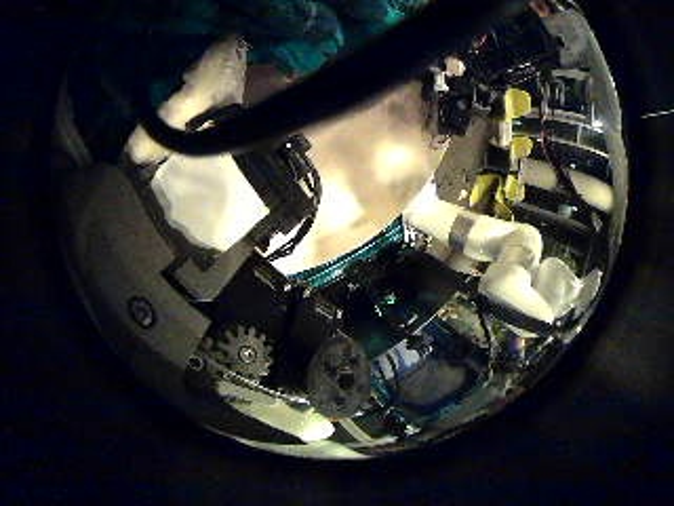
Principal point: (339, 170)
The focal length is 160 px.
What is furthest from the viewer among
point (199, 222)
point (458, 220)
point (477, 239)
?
point (458, 220)

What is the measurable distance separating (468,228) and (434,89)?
10.68 inches

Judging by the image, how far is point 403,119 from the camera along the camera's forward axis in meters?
0.25

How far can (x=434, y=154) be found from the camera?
0.30m

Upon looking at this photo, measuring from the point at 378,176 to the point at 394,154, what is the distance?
47 millimetres

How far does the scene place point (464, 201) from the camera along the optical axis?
1.97 m

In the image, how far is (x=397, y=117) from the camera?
0.24 m

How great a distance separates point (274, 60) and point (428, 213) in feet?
1.35

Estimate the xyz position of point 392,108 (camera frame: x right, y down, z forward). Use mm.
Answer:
(85, -99, 238)

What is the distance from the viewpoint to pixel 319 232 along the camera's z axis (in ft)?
0.73

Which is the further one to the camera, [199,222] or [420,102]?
[420,102]

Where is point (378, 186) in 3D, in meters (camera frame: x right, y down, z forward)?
(0.062, 0.026, 0.252)

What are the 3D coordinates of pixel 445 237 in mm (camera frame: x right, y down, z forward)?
(232, 146, 292)

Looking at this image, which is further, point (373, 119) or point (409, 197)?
point (409, 197)

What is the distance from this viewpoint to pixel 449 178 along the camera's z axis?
1.64 metres

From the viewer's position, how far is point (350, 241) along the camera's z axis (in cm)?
25.0

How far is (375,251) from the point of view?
371mm

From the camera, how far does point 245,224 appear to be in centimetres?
17.7

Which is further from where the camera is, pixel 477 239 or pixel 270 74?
pixel 477 239

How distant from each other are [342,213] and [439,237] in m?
0.25

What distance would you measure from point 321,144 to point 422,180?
0.728ft

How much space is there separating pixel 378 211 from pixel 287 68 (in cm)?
25.0

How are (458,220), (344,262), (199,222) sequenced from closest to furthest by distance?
(199,222) < (458,220) < (344,262)
